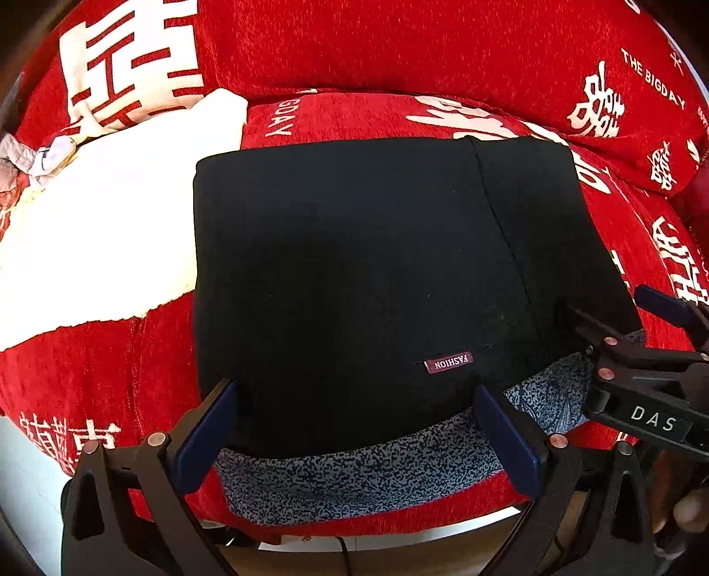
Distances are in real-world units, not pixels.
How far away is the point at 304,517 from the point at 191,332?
141 millimetres

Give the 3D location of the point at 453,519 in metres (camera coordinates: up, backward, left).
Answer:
(-0.160, -0.144, -0.071)

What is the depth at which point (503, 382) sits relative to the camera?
10.2 cm

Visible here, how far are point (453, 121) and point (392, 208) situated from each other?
284mm

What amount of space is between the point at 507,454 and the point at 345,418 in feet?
0.194

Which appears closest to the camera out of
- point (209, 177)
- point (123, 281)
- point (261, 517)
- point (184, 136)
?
point (261, 517)

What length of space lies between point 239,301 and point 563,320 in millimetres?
158

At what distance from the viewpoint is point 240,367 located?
0.334 ft

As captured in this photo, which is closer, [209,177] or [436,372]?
[436,372]

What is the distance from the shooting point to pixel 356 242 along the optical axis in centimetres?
12.1

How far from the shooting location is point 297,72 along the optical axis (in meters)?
0.287

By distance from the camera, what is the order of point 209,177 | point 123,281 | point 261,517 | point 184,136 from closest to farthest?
point 261,517 < point 209,177 < point 123,281 < point 184,136

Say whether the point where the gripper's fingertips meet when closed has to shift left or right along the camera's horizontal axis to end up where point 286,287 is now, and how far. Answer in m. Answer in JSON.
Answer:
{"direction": "left", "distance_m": 0.029}

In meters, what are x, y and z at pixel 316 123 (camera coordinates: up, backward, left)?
(0.210, -0.272, 0.047)

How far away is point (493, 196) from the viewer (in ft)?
0.436

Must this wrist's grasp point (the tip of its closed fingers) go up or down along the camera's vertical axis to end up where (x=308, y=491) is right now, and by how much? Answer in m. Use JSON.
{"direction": "down", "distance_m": 0.036}

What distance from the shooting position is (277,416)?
94mm

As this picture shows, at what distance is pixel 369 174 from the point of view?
0.135 meters

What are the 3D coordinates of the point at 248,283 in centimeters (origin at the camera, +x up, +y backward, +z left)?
(0.8, -11.2, 4.7)

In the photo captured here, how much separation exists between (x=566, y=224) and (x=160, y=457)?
0.225m

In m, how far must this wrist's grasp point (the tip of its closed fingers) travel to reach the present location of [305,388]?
0.037

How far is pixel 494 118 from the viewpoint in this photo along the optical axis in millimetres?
320

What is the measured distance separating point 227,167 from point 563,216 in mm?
210

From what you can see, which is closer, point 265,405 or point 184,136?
point 265,405

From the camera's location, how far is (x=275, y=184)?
0.130 m

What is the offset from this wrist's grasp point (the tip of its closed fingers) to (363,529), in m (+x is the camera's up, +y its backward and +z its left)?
(-0.128, -0.014, -0.005)

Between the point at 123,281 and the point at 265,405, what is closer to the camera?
the point at 265,405
